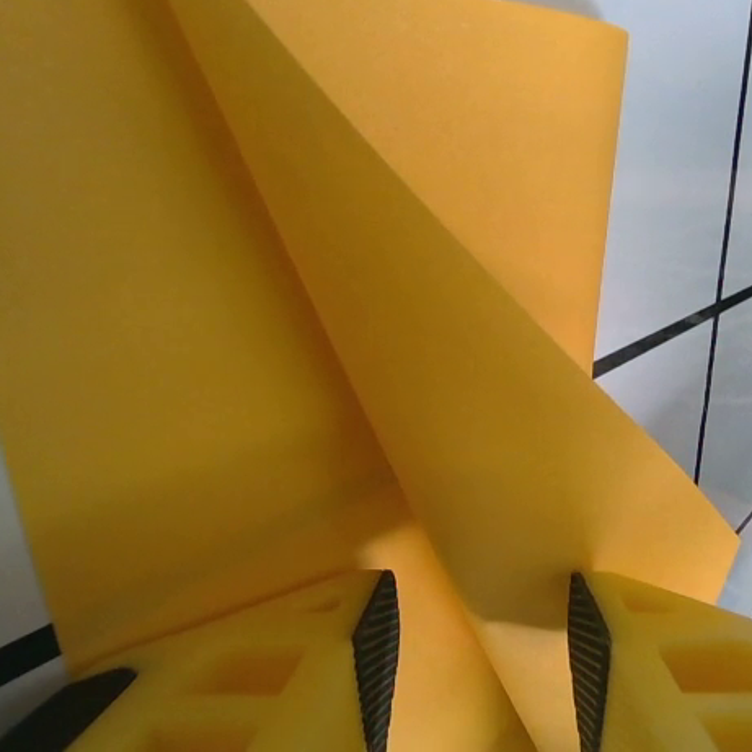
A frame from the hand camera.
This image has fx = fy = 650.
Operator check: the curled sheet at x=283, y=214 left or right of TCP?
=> left
